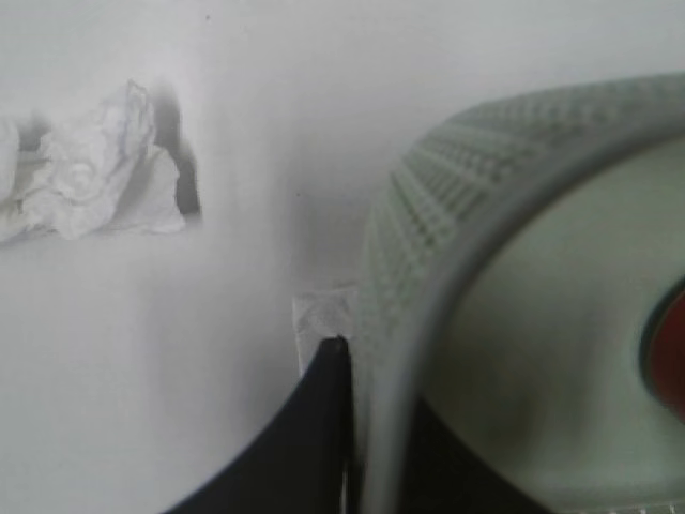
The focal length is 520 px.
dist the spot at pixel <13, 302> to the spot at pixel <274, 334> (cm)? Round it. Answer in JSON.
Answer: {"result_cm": 9}
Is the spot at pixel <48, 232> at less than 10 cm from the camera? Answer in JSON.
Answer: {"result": false}
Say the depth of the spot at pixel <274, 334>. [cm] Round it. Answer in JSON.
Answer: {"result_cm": 19}
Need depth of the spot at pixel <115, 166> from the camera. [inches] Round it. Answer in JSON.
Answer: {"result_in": 6}
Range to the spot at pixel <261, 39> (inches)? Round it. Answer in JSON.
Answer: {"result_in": 7}
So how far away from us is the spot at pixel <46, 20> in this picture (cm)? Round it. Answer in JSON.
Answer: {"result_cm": 16}
